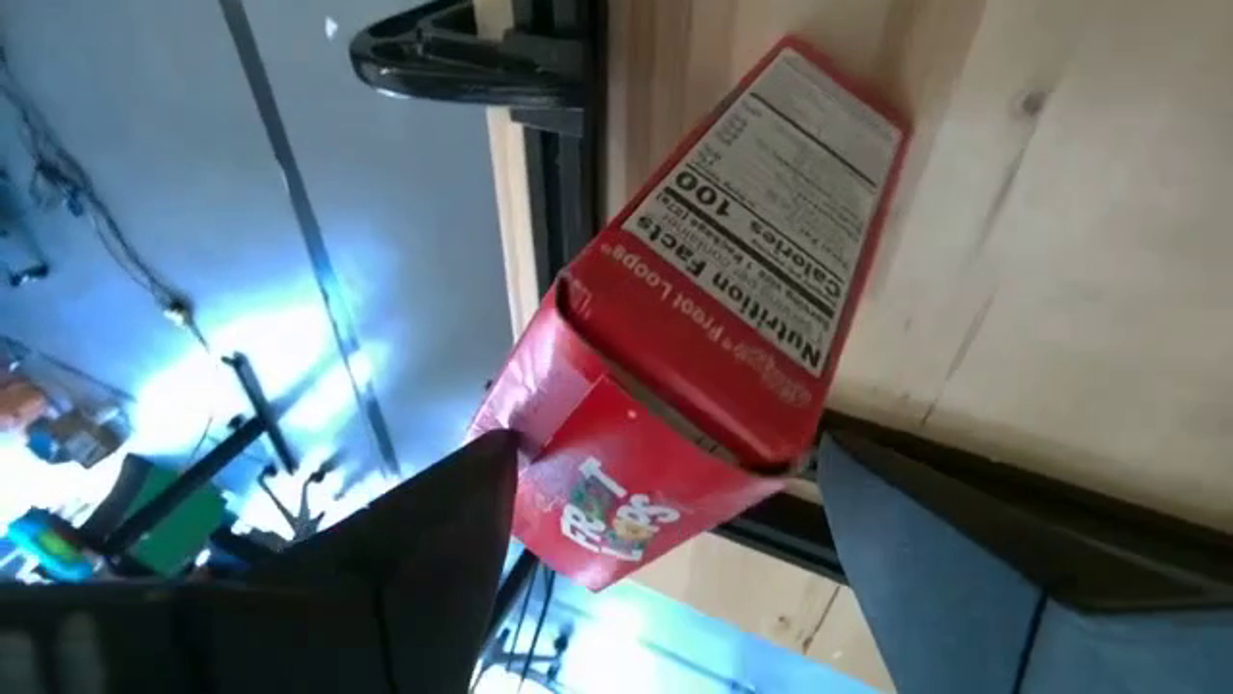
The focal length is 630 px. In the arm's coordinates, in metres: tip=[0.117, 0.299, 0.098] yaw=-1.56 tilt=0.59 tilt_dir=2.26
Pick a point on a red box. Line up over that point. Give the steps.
Red box: at (657, 392)
Where the gripper would land: (678, 461)
Offset right in the image ≈ 0.000 m
Offset up in the image ≈ 0.027 m
Image right, in the arm's axes = (cos(yaw), sin(yaw)) = (cos(-1.56), sin(-1.56)) = (0.011, -1.000)
Image up, in the arm's axes = (-sin(yaw), cos(yaw)) = (1.000, 0.011)
Move = offset right · image right + offset up · image up = 0.000 · (0.011, -1.000) + 0.027 · (1.000, 0.011) = (0.027, 0.000) m
Goal = tip + move = (0.117, 0.299) + (0.027, 0.000) = (0.144, 0.299) m
Length of the move = √(0.027² + 0.000²) = 0.027 m
Lined up before moving (within 0.02 m)? 0.027 ≥ 0.02, so no
